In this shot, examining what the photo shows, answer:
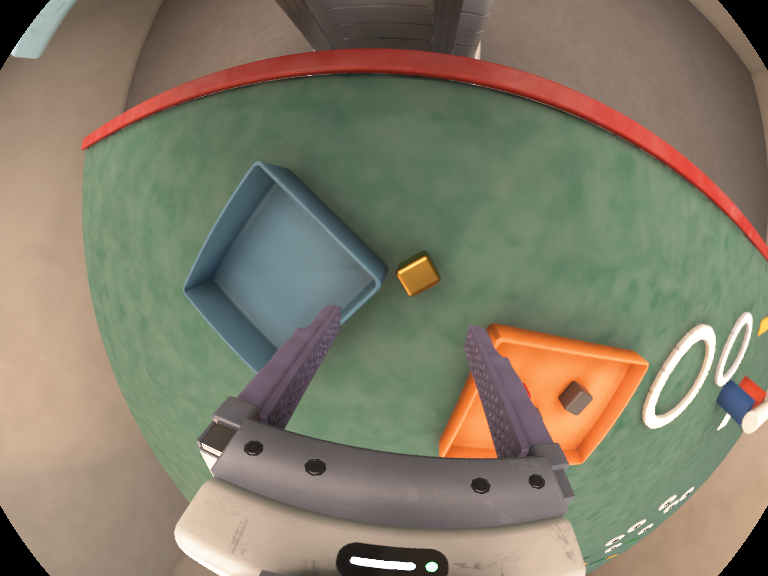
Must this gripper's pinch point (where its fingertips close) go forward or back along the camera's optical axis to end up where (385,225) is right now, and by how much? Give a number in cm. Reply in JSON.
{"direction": "forward", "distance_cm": 9.4}

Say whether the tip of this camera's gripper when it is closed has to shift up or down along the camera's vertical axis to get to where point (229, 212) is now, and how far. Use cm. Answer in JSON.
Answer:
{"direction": "up", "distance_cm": 9.9}

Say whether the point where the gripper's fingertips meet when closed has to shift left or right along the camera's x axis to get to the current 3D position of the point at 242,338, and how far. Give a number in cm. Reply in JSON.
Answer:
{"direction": "left", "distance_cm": 17.9}

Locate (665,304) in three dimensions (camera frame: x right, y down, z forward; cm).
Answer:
(41.3, 2.4, 23.2)

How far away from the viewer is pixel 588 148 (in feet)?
0.666

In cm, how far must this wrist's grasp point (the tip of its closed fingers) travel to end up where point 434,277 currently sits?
8.2

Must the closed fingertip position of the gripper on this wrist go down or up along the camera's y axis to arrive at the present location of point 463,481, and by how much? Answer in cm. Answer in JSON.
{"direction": "down", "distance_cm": 1.8}

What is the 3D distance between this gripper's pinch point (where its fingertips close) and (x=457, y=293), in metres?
0.124

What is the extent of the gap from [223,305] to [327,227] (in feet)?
0.610

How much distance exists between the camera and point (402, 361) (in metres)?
0.302

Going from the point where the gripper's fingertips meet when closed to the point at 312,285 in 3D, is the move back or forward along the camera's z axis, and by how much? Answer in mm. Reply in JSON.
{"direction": "forward", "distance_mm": 118}

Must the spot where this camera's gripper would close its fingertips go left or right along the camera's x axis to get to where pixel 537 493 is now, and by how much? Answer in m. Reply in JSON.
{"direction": "right", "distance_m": 0.023}

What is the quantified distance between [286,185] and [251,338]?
0.188m

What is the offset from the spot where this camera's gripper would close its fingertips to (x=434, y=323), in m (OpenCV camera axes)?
(0.042, 0.013, 0.117)

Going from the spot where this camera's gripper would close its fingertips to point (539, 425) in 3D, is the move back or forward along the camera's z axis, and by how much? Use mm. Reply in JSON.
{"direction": "back", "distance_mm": 90}

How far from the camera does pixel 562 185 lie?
22.2 centimetres

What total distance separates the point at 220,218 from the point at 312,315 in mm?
147

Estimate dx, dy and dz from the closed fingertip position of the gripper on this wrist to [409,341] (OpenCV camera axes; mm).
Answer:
(16, 35, 127)

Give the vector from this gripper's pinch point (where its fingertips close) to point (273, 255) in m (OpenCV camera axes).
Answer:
(-0.137, -0.062, 0.114)

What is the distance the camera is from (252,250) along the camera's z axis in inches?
11.10
